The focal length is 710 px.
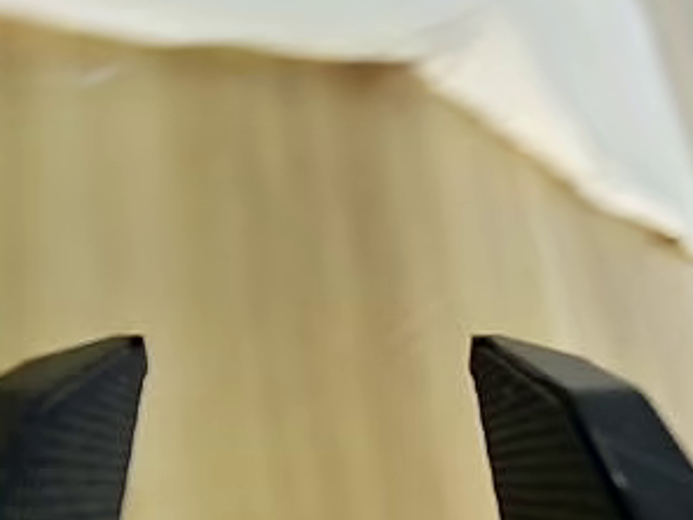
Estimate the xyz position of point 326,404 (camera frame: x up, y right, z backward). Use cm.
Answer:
(-4.1, -0.6, -20.0)

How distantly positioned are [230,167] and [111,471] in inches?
5.19

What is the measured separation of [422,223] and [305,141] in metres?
0.06

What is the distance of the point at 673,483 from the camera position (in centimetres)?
6.5

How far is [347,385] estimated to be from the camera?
208 millimetres

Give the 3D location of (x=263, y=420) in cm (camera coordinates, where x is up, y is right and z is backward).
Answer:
(-4.2, -2.2, -18.3)

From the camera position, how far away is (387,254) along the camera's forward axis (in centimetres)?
24.1

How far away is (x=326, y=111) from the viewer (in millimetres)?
242

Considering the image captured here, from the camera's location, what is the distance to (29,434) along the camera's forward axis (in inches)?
2.44

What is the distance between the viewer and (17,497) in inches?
2.27

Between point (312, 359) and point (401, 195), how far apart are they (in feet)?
0.26

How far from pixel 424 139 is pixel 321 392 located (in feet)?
0.39

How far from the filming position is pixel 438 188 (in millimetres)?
274

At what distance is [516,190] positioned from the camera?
0.31 m

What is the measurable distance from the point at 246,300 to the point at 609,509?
13.8 cm

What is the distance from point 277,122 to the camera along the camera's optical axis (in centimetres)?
22.4

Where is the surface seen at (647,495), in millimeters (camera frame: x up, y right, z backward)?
(-20, 25, -64)
